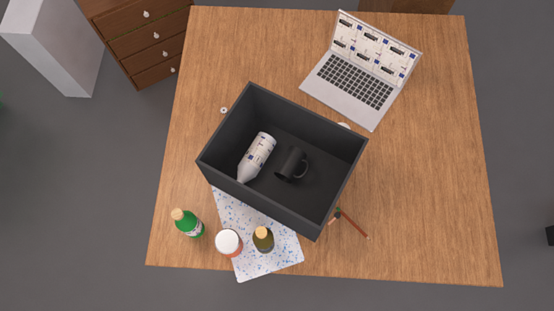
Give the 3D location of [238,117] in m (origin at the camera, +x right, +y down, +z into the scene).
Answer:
(-0.121, -0.121, 1.199)

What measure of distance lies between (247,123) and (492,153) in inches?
66.35

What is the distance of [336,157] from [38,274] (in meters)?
1.789

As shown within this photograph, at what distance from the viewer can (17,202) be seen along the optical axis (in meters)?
2.191

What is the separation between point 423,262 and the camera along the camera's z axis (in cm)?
116.6

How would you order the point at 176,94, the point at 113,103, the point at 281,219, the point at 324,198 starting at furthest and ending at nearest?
the point at 113,103
the point at 176,94
the point at 324,198
the point at 281,219

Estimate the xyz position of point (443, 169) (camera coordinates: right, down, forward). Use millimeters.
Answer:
(561, 47, 1273)

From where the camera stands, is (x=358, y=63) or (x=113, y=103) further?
(x=113, y=103)

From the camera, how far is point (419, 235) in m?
1.196

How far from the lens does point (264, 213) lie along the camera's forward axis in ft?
3.949

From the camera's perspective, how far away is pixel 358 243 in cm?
119.0

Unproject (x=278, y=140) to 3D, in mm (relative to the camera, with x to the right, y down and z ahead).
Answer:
(5, -53, 1317)

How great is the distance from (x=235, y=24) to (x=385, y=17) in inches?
23.46

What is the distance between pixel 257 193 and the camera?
3.364 feet

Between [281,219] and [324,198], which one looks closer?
[281,219]

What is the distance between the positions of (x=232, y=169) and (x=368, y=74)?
0.607 meters

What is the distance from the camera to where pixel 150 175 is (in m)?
2.239

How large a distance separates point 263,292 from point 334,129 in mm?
1209

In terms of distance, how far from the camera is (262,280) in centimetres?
201.8

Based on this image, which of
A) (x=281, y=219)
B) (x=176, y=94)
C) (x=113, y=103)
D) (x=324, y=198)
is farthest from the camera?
(x=113, y=103)

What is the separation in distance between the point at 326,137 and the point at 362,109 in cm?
23.4

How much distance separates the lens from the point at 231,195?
123.3 cm

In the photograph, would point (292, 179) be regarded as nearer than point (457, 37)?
Yes
